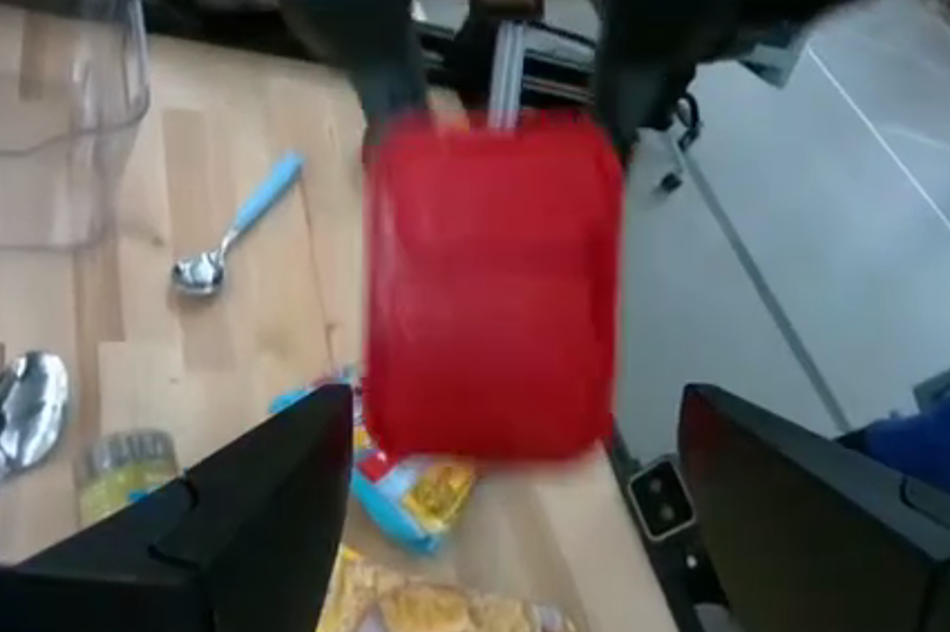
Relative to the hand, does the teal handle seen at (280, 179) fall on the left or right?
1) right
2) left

2) left

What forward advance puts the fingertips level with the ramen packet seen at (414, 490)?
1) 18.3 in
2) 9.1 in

2) 9.1 in

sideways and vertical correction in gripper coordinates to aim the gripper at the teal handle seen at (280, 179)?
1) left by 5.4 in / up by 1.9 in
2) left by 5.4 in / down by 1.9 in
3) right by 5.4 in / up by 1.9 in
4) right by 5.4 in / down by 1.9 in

2) left by 5.4 in / down by 1.9 in

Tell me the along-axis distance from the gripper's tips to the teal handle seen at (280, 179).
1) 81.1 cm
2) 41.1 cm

2) 41.1 cm

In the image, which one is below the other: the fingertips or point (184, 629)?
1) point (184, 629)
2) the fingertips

1) point (184, 629)

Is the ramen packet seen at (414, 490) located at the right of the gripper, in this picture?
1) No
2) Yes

1) No

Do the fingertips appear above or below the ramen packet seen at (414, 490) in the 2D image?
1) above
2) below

1) above

